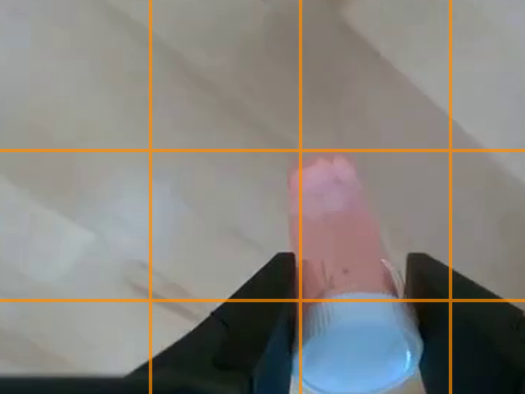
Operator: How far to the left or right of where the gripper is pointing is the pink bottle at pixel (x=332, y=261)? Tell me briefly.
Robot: Estimate: 0.005 metres to the left.
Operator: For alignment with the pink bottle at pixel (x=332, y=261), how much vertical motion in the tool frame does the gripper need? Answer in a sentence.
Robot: Move 0.007 metres up.
